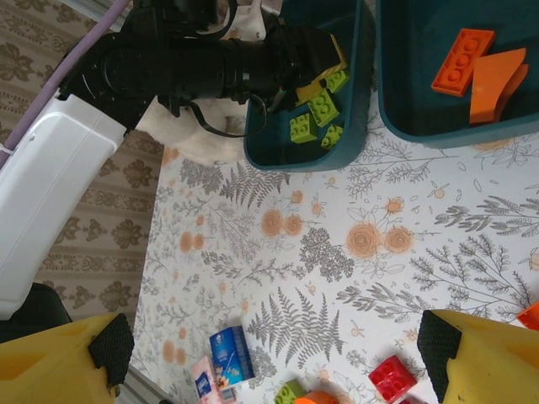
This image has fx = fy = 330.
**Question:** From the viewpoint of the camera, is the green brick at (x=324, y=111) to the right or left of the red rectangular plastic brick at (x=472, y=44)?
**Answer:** left

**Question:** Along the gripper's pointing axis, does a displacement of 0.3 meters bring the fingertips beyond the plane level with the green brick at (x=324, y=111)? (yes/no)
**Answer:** No.

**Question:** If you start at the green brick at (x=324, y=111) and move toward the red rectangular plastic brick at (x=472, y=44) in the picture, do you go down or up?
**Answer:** up

